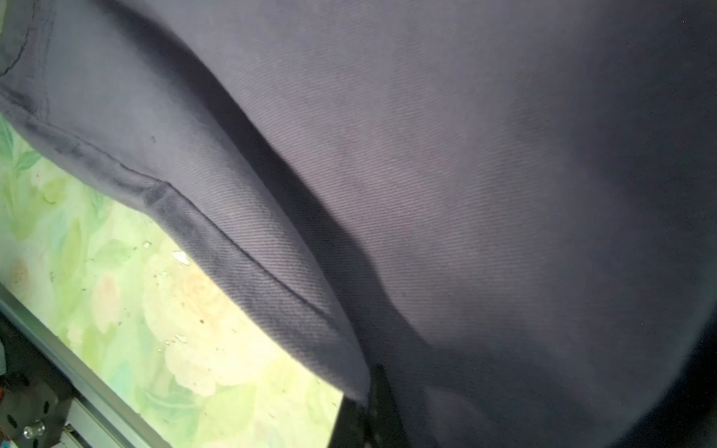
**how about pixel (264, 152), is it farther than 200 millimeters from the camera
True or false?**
false

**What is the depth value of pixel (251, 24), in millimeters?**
97 millimeters

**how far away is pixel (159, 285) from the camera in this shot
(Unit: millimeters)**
176 millimeters

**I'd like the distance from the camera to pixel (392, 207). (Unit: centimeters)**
9.3 centimeters

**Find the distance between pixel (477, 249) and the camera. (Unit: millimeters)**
87 millimeters

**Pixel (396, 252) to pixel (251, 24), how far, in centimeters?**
10.0 centimeters

